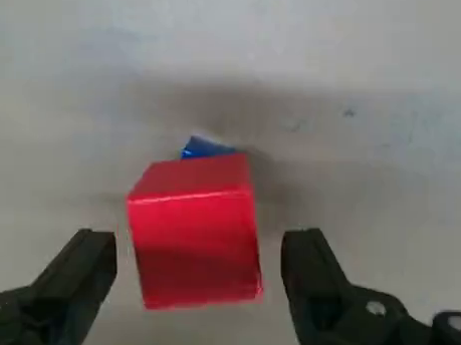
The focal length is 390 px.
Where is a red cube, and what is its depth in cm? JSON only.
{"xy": [198, 256], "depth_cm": 14.9}
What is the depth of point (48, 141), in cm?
25.4
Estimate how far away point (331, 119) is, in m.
0.250
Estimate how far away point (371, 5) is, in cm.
23.9
